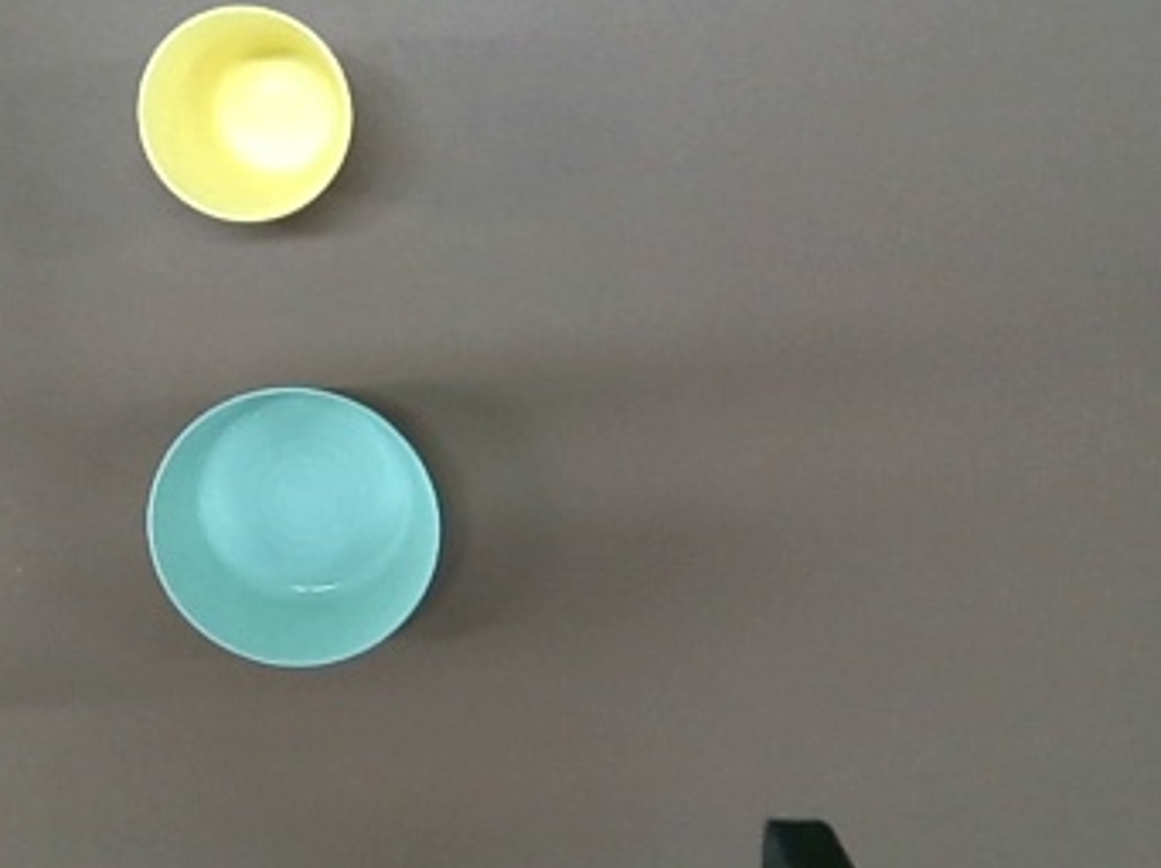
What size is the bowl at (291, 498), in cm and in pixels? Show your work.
Actual span ≈ 12.4 cm
Opposite edges: (148, 527), (437, 527)
Span in pixels = 437 - 148 = 289 px
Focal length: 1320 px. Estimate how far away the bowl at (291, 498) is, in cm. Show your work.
Depth = focal length * actual span / span in pixels = 1320 * 12.4 / 289 = 56.6 cm
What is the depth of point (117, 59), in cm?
55.0
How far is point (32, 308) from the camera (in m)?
0.57
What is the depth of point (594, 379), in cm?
57.9
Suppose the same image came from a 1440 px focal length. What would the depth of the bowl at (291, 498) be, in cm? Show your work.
Depth = focal length * actual span / span in pixels = 1440 * 12.4 / 289 = 61.8 cm
